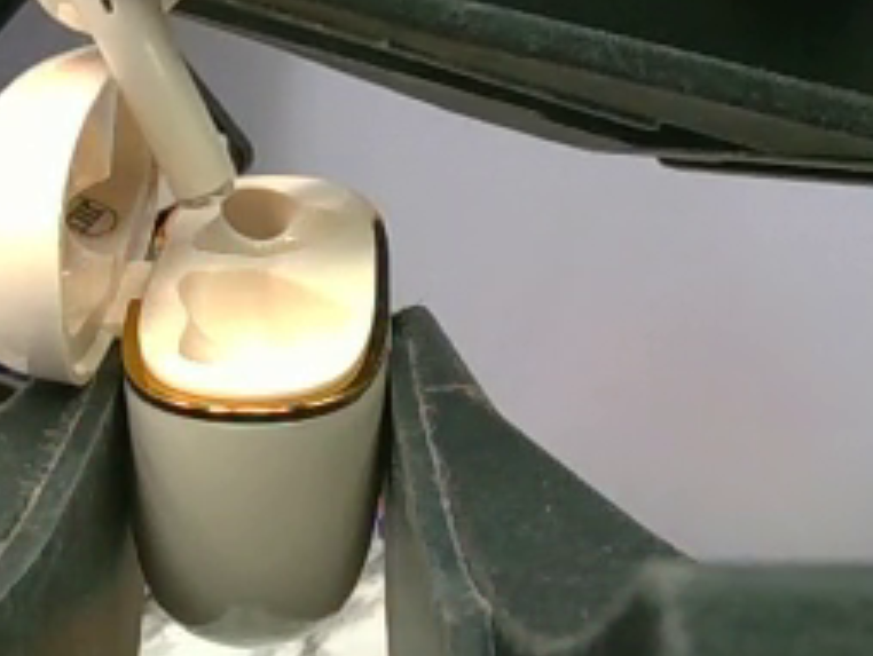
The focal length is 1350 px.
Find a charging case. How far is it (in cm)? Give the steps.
Location: (242, 307)
Edges: (25, 77), (368, 545)
Apparent span = √((368 - 25)² + (545 - 77)²) = 580 px
Actual span ≈ 5.1 cm
Depth = focal length · actual span / apparent span = 1350 · 5.1 / 580 = 11.9 cm
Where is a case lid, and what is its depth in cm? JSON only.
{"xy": [46, 197], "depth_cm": 10.8}
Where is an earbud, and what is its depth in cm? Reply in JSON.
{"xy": [122, 15], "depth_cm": 11.3}
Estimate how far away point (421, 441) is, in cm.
10.3
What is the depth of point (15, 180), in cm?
10.9
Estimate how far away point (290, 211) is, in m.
0.133
